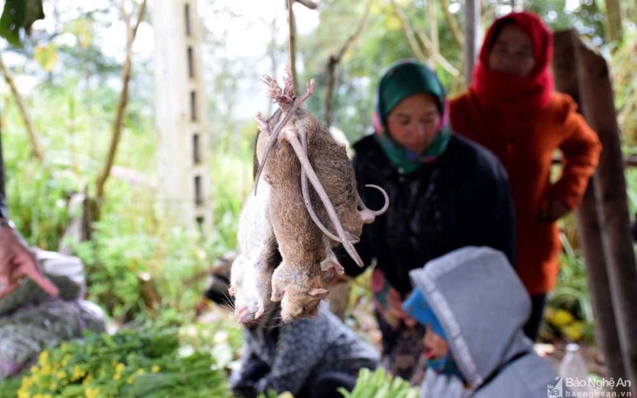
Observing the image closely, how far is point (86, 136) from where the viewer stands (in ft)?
22.0

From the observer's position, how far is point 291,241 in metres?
0.77

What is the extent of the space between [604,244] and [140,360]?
9.56 feet

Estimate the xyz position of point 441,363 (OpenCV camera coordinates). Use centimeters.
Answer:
(55, 73, 220)

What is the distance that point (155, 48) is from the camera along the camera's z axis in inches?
223

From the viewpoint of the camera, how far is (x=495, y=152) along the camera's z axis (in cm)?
308

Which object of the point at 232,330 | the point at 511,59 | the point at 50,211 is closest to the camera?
the point at 511,59

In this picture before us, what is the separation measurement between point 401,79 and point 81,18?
4.89 meters

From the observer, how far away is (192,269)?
17.6 feet

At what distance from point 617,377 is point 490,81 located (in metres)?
2.20

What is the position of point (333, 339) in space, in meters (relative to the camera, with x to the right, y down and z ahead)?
(0.09, 0.89, 3.15)

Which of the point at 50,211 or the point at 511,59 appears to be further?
the point at 50,211

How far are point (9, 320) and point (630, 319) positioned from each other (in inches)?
145

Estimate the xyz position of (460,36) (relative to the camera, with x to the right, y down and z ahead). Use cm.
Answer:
(176, -201, 617)

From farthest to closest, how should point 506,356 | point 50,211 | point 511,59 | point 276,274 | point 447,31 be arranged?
point 447,31
point 50,211
point 511,59
point 506,356
point 276,274

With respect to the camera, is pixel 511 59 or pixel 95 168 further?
pixel 95 168

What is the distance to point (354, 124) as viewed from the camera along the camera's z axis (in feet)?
29.0

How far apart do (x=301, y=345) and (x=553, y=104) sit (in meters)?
2.19

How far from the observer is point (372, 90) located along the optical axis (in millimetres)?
8953

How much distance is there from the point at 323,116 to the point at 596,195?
6.97 feet

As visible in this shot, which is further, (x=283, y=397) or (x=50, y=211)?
(x=50, y=211)

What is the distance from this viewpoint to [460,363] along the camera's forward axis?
1.98 m

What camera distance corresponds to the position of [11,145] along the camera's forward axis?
20.1ft
